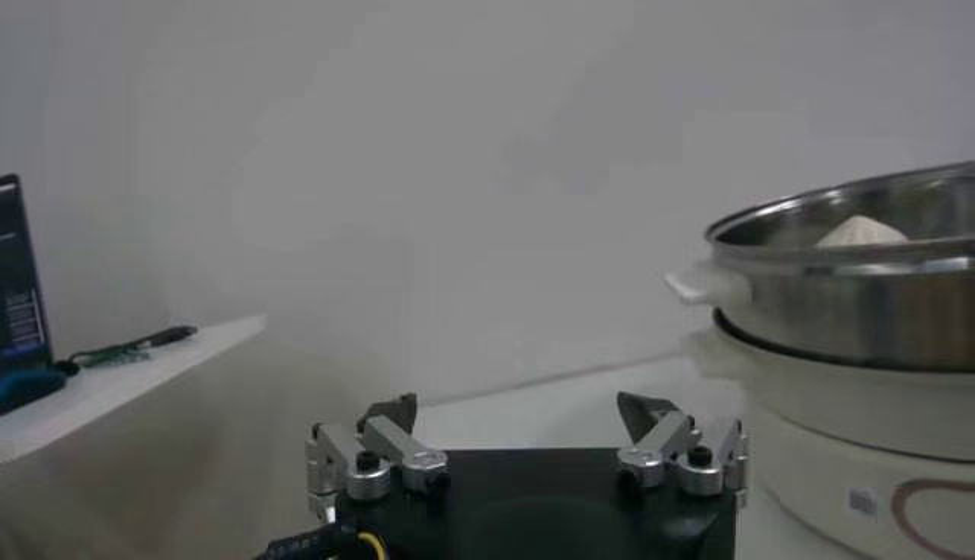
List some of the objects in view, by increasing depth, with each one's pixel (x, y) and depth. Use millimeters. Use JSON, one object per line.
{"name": "stainless steel steamer pot", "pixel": [911, 305], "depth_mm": 264}
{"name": "white electric cooker", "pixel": [879, 463], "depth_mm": 301}
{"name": "laptop", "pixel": [26, 372], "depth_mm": 486}
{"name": "black cable", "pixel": [70, 365], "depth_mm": 551}

